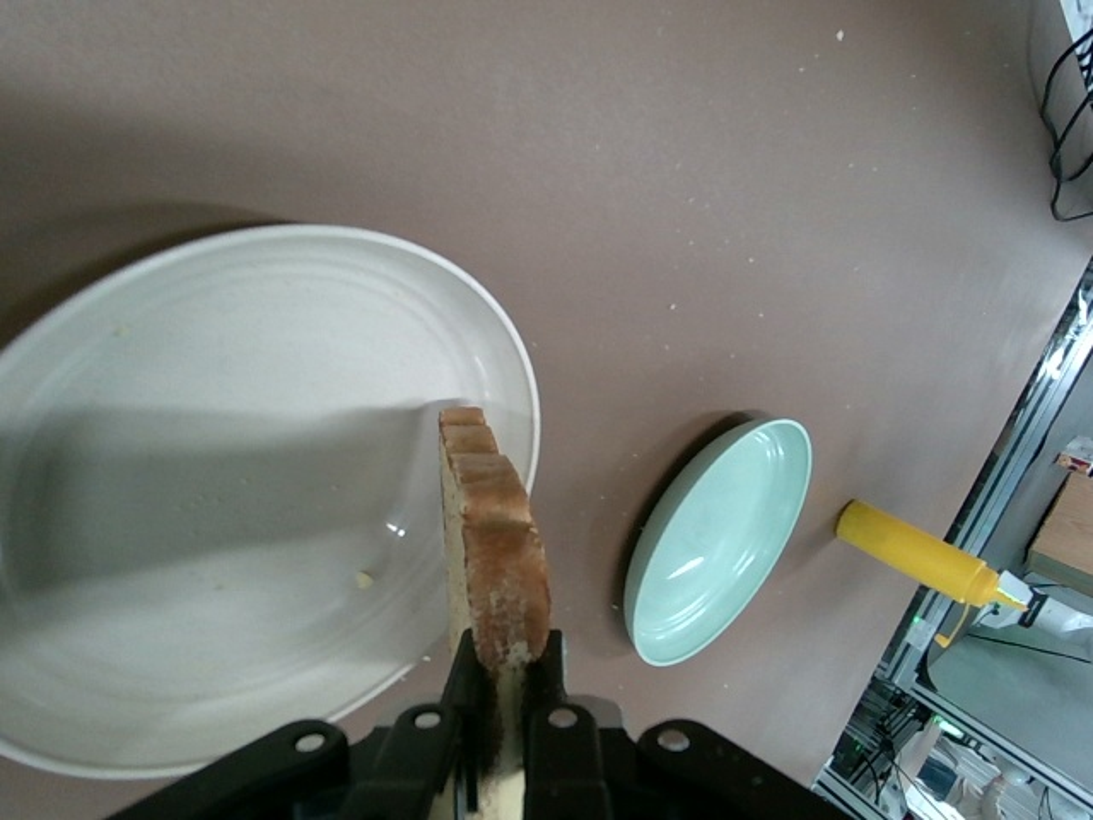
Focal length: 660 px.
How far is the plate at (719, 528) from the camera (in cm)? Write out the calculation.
Actual size ~ 19.7 cm
Edges: (637, 651), (791, 421)
Size in the image = sqrt((791 - 637)**2 + (651 - 421)**2) = 277 px
Depth = focal length * actual size / size in the image = 660 * 19.7 / 277 = 46.9 cm
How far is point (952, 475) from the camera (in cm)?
109.2
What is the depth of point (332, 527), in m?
0.257
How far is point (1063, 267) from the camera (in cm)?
100.7
